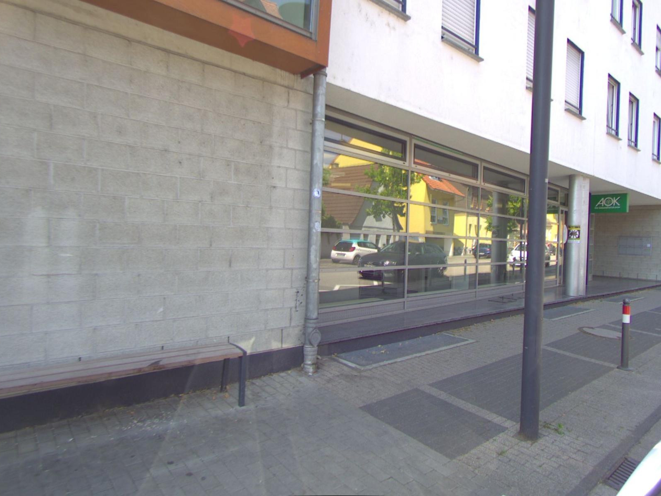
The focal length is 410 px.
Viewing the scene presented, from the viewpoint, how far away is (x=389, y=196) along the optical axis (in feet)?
20.7

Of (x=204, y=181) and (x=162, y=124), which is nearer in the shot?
(x=162, y=124)

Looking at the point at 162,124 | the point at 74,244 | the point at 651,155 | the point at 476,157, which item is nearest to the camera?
the point at 74,244

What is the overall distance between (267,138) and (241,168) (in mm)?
415

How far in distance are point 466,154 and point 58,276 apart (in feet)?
23.0

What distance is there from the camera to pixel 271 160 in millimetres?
4118

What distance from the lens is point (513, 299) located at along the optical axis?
8.58m

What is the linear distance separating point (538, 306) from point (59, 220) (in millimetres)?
8220

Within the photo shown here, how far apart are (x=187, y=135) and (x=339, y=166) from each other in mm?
5004

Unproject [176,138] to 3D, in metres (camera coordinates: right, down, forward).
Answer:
(-1.32, -0.91, 3.54)

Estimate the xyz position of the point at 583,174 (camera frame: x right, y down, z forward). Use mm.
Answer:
(6012, -1680, 9623)

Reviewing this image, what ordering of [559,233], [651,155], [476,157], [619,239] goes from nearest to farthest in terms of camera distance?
1. [476,157]
2. [559,233]
3. [651,155]
4. [619,239]

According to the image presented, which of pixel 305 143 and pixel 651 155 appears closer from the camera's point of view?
pixel 305 143

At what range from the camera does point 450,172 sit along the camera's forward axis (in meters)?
7.57

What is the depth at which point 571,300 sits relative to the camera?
924 cm

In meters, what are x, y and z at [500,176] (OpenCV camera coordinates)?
(4.50, -1.81, 10.74)

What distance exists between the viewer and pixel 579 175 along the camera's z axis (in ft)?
31.7

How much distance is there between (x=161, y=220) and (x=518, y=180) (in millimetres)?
10403

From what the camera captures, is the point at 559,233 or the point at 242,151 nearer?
the point at 242,151

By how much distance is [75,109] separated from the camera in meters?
3.10

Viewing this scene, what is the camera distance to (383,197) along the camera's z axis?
623 cm

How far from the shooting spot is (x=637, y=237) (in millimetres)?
15850

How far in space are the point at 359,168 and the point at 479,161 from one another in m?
2.46
